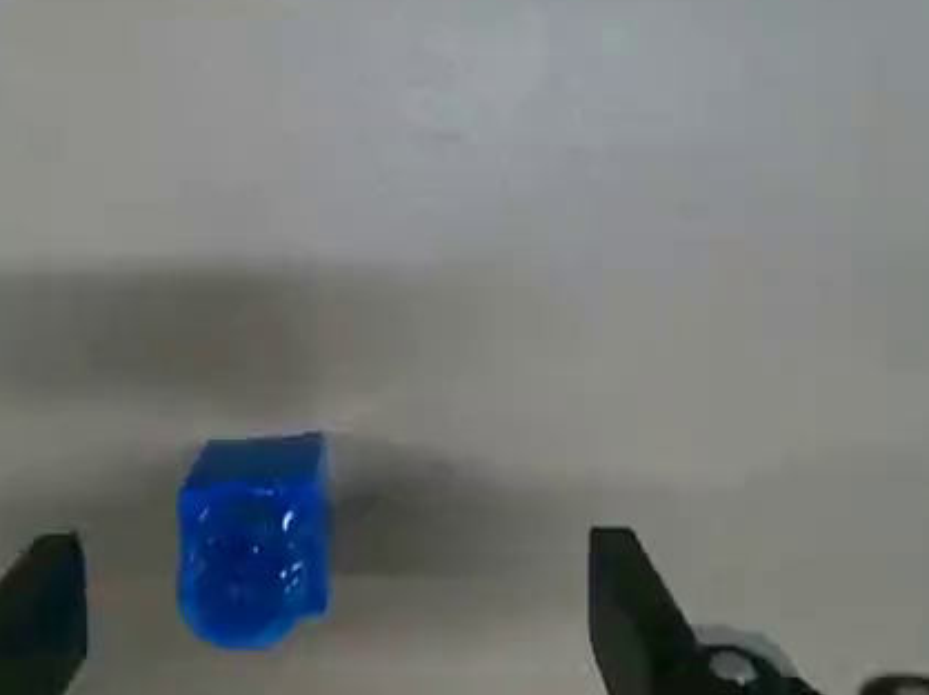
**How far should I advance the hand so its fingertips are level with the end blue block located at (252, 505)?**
About 1.4 centimeters.

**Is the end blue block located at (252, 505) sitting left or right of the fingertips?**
Going by the photo, left.

